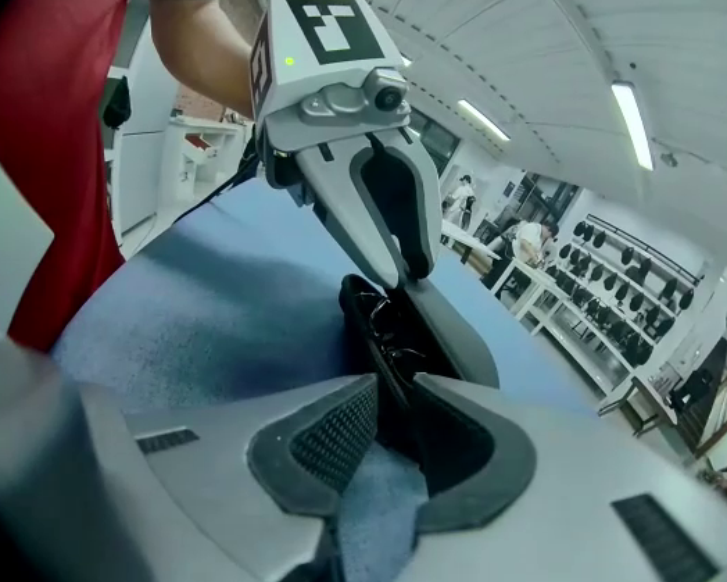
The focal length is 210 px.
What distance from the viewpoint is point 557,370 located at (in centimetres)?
30.1

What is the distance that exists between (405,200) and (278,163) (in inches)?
3.60

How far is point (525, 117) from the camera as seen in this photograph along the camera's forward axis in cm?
204.6

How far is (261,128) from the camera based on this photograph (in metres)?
0.100

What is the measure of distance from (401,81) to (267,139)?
0.292 feet

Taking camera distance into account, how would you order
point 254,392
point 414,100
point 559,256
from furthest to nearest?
point 414,100 → point 559,256 → point 254,392

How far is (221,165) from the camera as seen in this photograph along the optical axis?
2.309m

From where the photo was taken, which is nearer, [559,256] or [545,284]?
[545,284]

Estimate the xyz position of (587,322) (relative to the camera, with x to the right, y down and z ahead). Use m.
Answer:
(2.993, 0.524, 1.874)

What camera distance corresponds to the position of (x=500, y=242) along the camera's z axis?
2443mm

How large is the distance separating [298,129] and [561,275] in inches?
147.39

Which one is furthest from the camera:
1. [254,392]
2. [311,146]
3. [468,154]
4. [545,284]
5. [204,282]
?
[468,154]

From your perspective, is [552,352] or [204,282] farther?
[552,352]

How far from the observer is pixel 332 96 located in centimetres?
9.2

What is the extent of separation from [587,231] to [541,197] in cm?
204.6

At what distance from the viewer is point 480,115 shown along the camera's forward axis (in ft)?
8.092

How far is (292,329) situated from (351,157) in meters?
0.145

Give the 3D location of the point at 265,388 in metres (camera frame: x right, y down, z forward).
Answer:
(-0.068, 0.067, 0.135)

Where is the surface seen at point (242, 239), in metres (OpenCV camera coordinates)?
(-0.161, -0.064, 0.255)

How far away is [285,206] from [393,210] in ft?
1.061

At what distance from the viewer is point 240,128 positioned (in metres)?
2.266

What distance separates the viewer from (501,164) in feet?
12.865

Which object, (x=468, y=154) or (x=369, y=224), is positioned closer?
(x=369, y=224)
